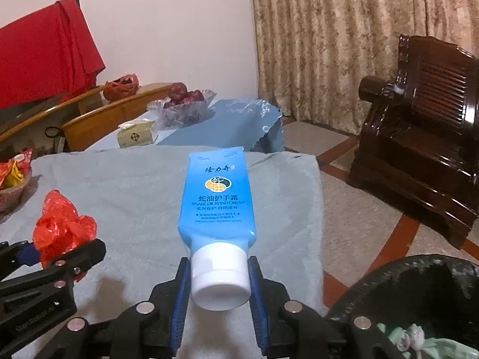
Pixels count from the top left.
Seen from the camera, the red plastic bag at (60,230) lies at a depth of 14.0 cm.
Edge to edge, the bright blue hand cream tube at (217,228) spans 4.3 cm.
From the red plastic bag at (60,230) to the bright blue hand cream tube at (217,228) it is 11.3 cm.
